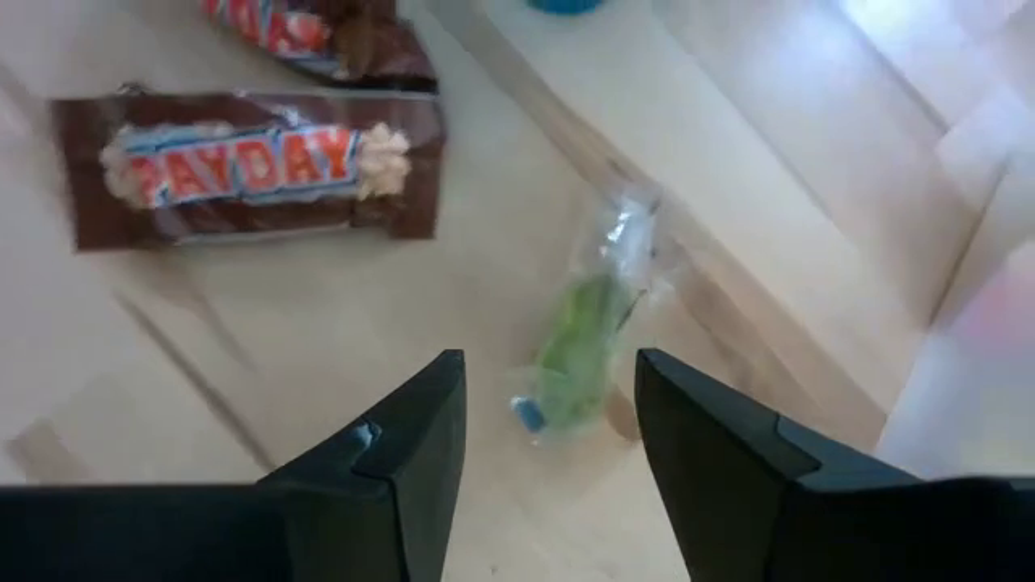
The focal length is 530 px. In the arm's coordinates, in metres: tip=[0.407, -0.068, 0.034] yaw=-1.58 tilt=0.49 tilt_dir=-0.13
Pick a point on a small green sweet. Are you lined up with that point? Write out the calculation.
Small green sweet: at (576, 343)
Spot straight below the gripper: (545, 371)
Gap right in the picture ≈ 0.009 m
Gap up in the picture ≈ 0.007 m
Picture right, in the arm's axes = (cos(yaw), sin(yaw)) = (cos(-1.58), sin(-1.58)) = (-0.009, -1.000)
Picture up, in the arm's axes = (-sin(yaw), cos(yaw)) = (1.000, -0.009)
Move = gap right × picture right + gap up × picture up = 0.009 × (-0.009, -1.000) + 0.007 × (1.000, -0.009) = (0.007, -0.009) m
Target = tip + move = (0.407, -0.068) + (0.007, -0.009) = (0.414, -0.077) m
Distance to move = √(0.007² + (-0.009)²) = 0.011 m
Lined up (within 0.02 m)? 0.011 < 0.02, so yes
